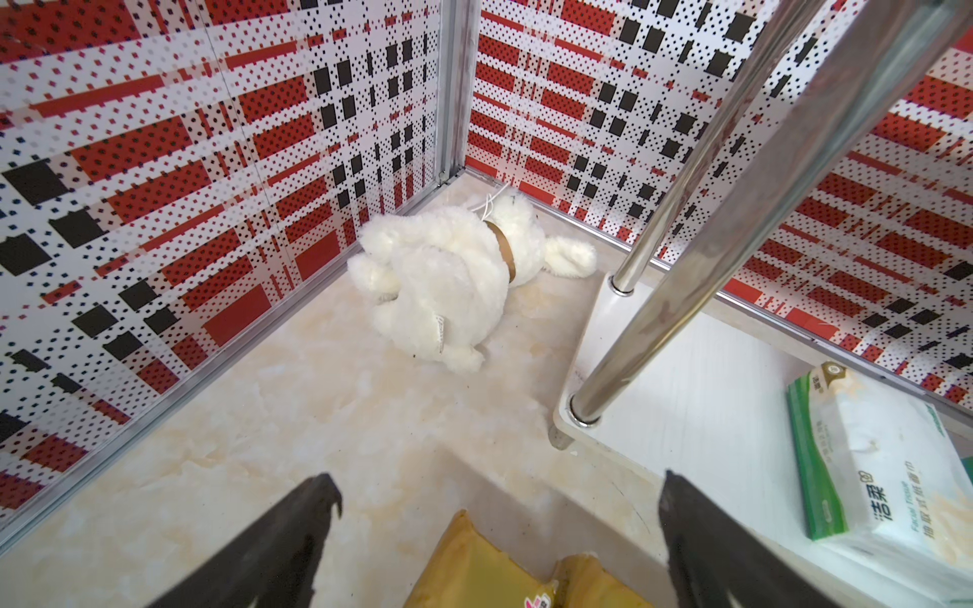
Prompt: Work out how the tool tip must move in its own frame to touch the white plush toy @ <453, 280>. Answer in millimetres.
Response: You'd move 32 mm left, 33 mm down and 213 mm forward.

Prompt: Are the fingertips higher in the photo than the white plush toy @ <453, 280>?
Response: Nope.

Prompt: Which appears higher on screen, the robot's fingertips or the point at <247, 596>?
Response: In the picture, the robot's fingertips appear higher than the point at <247, 596>.

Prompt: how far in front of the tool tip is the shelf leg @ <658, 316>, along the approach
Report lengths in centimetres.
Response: That'd be 10.1 cm.

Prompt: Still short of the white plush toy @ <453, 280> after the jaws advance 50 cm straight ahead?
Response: nope

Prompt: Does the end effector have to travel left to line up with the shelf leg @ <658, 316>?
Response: nope

